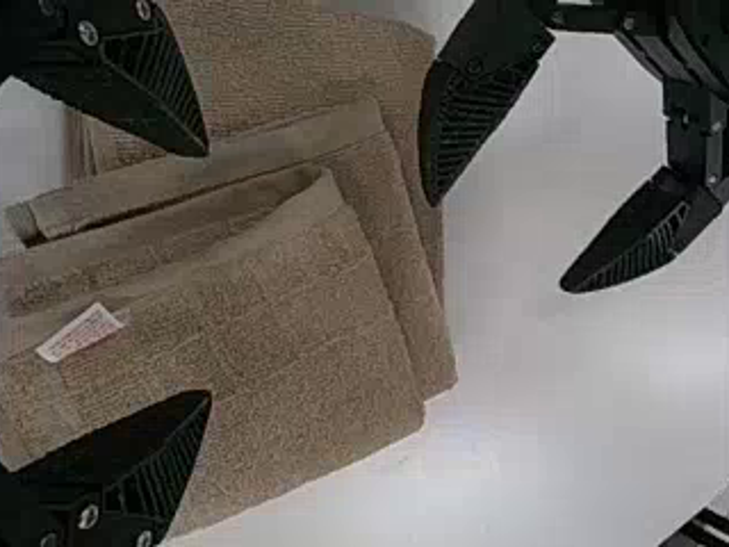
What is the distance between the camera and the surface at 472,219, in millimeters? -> 318
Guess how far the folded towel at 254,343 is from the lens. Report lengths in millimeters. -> 228
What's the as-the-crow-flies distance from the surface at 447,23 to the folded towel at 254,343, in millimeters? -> 219
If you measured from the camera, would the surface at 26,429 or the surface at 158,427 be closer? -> surface at 158,427
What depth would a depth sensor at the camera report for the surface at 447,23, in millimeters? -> 296
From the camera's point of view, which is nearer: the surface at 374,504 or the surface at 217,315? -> surface at 217,315
